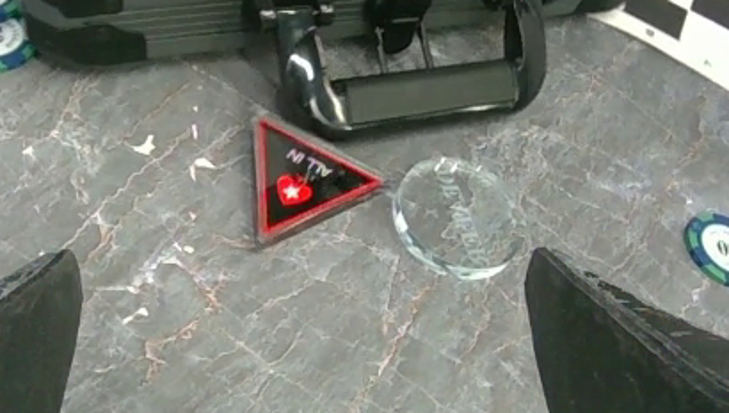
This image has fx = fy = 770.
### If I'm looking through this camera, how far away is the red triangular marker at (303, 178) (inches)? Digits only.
12.6

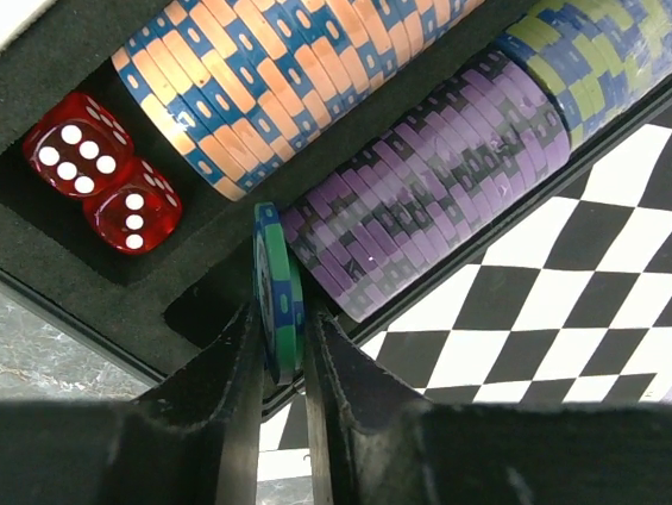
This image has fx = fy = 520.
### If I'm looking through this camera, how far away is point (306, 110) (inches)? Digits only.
3.8

